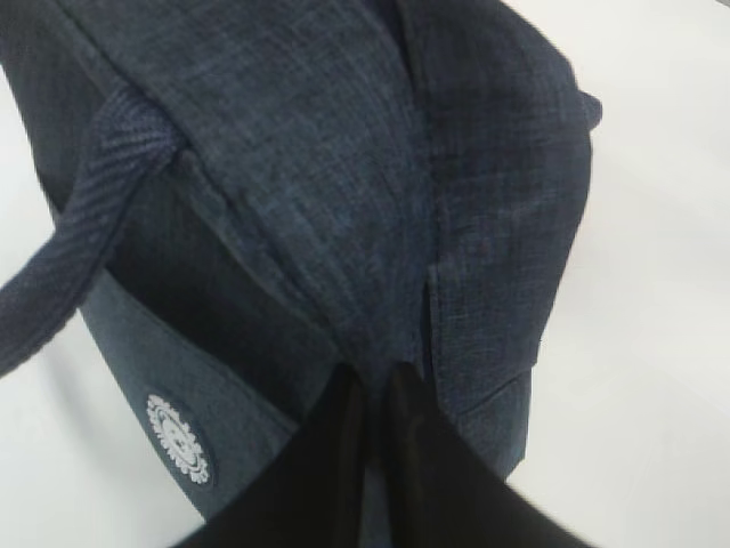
Measured from the camera, the point at (696,156) is 17.1 inches away.
The point at (590,420) and the point at (710,58) are 15.8 inches apart.
The straight-line distance between the point at (13,226) and the point at (61,379) is 4.5 inches.
distance from the point at (681,93) to the point at (696,156) is roughly 3.2 inches
From the viewpoint of this photo, the point at (681,93) is 19.1 inches away.
The depth gap between the point at (298,508) and the farther point at (590,420) is 9.1 inches.
The point at (710,58) sits 20.5 inches from the camera.
From where the picture was taken, the point at (61,379) is about 11.5 inches away.
